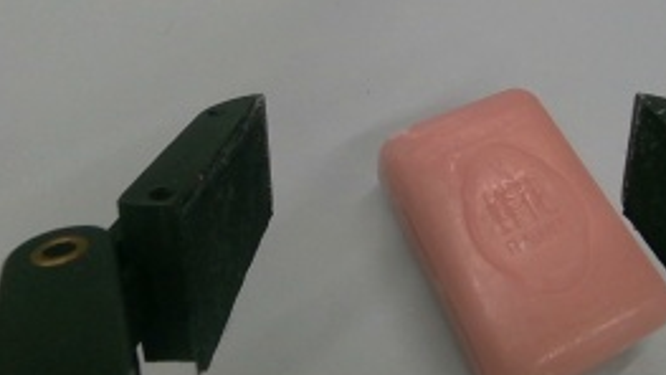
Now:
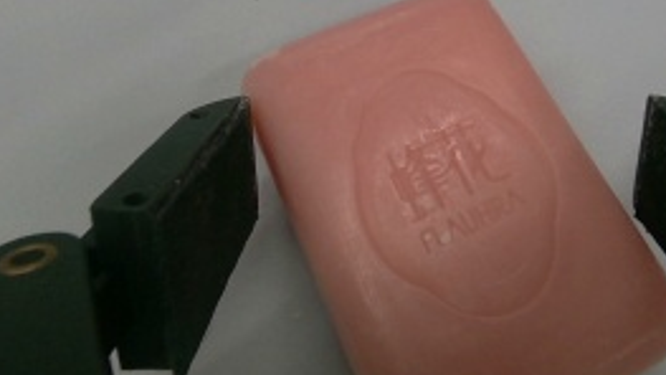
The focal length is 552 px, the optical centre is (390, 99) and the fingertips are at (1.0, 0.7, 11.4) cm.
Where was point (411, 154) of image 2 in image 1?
[498, 194]
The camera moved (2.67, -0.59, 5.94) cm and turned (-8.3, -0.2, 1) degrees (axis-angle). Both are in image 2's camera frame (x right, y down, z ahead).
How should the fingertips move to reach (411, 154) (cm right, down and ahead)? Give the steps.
In image 1: (498, 194)
Lens distortion: small
With the camera's turn undone = (498, 194) rotated by (8.3, 0.2, -1) degrees = (499, 111)
Disparity in x = 499 - 411 = 88 px
Pixels from centre = 499 - 390 = 109 px
Depth = (focal length · move right - pixels from centre · move ahead) / disparity = (552 · 2.67 - 109 · 5.94) / 88 = (1473.84 - 647.46) / 88 = 826.38 / 88 = 9.4 cm
Right of the camera = (x - centre x) · depth / focal length = (411 - 390) · 9.4 / 552 = 0.4 cm
Down from the camera = (y - centre y) · depth / focal length = (154 - 99) · 9.4 / 552 = 0.9 cm
From the fingertips = (right, down, depth) - fingertips = (0.4, 0.9, 9.4) - (1.0, 0.7, 11.4) = (-0.6, 0.2, -2.0) cm
Between the fingers? yes
